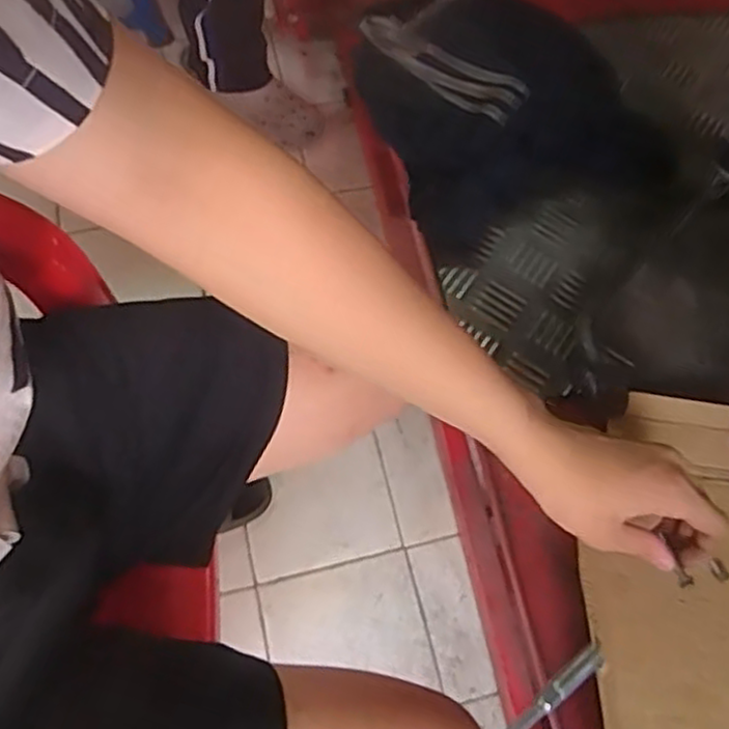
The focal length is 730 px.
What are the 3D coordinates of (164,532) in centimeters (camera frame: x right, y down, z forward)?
(-14.1, 12.0, 53.0)

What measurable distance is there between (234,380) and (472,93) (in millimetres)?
322

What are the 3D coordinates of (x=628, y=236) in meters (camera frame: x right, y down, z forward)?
(0.230, -0.110, 0.622)

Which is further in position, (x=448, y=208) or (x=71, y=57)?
(x=448, y=208)

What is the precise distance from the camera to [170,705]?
0.476 m

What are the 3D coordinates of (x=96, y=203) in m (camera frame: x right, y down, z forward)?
(-0.116, -0.070, 0.327)

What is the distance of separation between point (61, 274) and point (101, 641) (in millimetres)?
274

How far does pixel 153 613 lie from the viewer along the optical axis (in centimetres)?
57.1

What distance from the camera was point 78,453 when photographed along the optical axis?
0.488 meters

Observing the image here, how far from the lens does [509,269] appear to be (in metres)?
0.609

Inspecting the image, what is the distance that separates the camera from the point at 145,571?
58.6cm

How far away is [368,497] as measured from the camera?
0.993 m

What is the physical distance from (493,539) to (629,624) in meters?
0.418

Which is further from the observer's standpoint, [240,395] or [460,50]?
[460,50]

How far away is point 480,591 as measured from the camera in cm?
87.2

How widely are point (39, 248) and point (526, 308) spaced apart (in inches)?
14.78

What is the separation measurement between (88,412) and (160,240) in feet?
0.651

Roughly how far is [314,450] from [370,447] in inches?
17.96

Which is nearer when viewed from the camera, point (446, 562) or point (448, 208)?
point (448, 208)

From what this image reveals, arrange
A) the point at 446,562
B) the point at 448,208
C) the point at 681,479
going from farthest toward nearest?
the point at 446,562 → the point at 448,208 → the point at 681,479

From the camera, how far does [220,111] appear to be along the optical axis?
341 mm

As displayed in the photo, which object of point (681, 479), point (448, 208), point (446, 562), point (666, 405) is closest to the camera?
point (681, 479)

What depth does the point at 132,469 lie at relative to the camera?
0.494 metres
